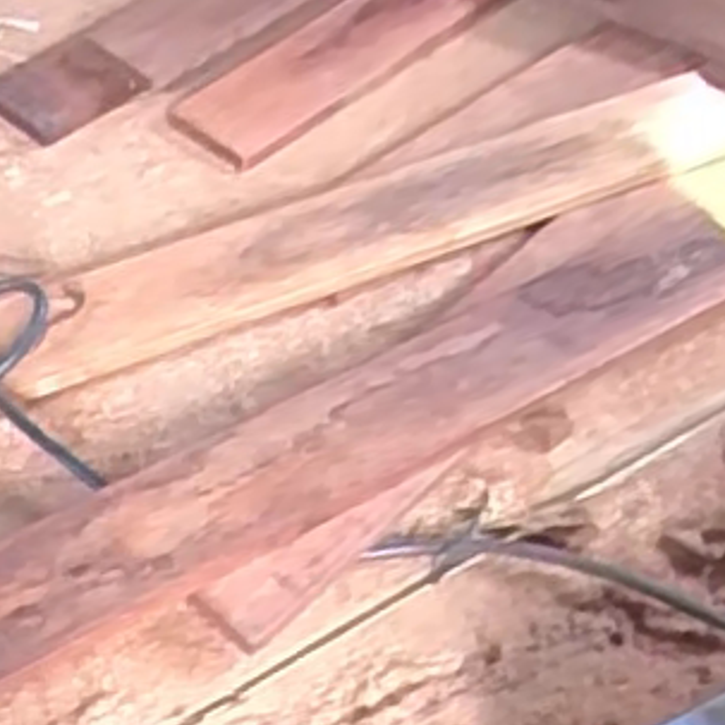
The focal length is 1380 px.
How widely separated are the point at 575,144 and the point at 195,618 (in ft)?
1.179

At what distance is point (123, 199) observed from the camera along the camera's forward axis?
78.2 centimetres

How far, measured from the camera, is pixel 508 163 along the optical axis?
780 mm

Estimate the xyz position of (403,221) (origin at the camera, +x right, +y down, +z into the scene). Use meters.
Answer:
(0.021, -0.075, 0.749)

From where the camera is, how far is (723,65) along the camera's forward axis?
86.6cm

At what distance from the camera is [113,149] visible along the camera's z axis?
0.819 meters

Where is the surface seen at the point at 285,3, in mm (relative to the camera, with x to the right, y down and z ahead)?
(-49, -225, 884)

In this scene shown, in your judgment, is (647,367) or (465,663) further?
(647,367)

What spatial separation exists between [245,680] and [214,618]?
0.033m

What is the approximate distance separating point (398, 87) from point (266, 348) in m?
0.232

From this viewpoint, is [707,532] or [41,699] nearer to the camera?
[41,699]

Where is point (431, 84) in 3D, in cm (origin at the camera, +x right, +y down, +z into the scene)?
(4.2, -16.9, 86.6)

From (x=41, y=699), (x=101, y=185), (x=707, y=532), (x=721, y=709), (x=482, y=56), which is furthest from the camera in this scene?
(x=482, y=56)

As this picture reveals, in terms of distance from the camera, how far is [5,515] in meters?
0.636

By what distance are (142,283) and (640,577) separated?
0.290 meters

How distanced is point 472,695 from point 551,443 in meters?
0.149

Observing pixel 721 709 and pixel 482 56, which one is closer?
pixel 721 709

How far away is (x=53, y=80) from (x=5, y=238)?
0.132m

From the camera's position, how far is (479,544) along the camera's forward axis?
63.4 centimetres

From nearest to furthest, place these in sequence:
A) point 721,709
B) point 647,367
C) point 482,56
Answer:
point 721,709
point 647,367
point 482,56

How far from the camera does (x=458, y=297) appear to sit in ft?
2.375

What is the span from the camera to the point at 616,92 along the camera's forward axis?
2.780 ft

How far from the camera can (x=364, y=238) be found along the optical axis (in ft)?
2.424
